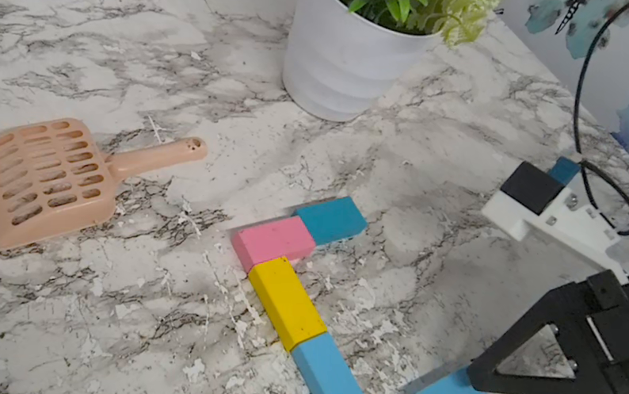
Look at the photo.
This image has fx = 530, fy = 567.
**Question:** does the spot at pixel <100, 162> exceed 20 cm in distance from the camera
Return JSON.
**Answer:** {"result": true}

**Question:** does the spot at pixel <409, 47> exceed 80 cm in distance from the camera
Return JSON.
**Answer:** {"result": false}

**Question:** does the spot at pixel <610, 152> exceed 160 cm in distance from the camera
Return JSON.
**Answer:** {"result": false}

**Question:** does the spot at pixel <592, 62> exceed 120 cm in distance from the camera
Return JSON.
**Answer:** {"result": false}

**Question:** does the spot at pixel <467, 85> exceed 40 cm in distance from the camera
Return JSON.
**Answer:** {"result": true}

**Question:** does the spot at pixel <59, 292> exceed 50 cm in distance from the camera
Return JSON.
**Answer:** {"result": false}

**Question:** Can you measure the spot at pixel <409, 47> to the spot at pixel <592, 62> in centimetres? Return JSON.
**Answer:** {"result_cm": 49.5}

